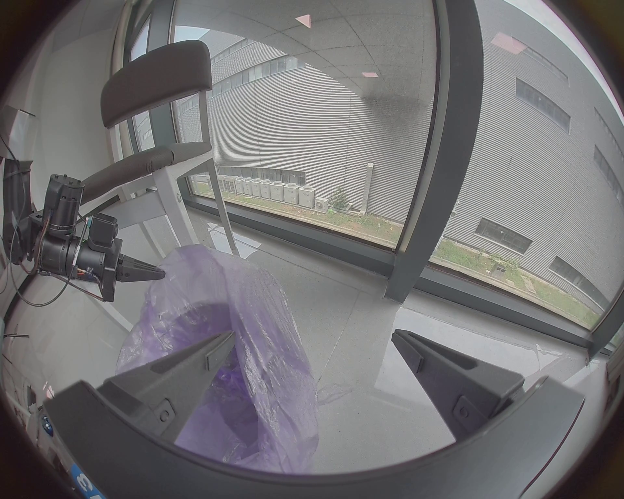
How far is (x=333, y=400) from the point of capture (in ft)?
0.949

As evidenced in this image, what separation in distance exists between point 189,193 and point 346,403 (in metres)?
1.484

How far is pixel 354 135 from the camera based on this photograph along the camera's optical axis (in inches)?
16.47

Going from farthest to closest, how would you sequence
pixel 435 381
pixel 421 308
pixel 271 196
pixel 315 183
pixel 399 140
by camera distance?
pixel 271 196 > pixel 315 183 > pixel 421 308 > pixel 399 140 > pixel 435 381

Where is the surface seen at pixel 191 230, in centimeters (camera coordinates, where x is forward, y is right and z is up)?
(24.7, -20.0, 3.3)

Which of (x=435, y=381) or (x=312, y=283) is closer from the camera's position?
(x=435, y=381)

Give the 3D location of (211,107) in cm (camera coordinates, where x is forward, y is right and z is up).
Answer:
(57.2, -46.4, 67.1)

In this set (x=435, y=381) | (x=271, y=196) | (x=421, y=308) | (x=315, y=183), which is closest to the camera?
(x=435, y=381)

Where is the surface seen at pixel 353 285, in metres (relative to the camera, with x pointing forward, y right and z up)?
(0.528, 0.139, -0.115)

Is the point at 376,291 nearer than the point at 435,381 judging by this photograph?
No

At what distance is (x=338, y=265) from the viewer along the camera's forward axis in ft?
1.965

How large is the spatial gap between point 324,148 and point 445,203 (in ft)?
1.273

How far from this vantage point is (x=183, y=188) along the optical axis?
103.1 centimetres

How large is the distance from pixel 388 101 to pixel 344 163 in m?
0.219

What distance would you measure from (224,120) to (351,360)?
3.312ft

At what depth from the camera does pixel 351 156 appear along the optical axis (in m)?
0.461

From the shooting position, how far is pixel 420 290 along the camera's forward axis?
493mm

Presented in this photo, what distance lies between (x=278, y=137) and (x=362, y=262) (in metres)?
0.537

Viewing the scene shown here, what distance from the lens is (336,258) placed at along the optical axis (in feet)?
2.034

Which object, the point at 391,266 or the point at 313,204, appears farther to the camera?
the point at 313,204

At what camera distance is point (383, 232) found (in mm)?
540

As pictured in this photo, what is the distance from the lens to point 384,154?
1.340 ft

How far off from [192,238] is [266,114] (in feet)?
1.755
